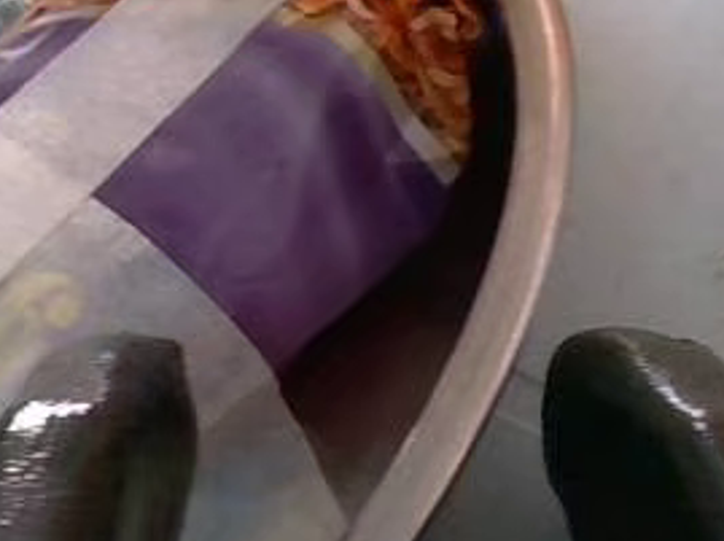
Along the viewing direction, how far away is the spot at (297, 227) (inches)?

4.7 inches.

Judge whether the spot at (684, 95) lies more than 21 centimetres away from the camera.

No.

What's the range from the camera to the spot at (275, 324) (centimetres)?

11.8 centimetres.

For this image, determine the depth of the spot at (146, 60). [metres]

0.135 metres.

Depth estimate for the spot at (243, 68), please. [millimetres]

127 millimetres.

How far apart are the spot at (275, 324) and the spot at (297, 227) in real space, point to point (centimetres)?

1.1 centimetres.

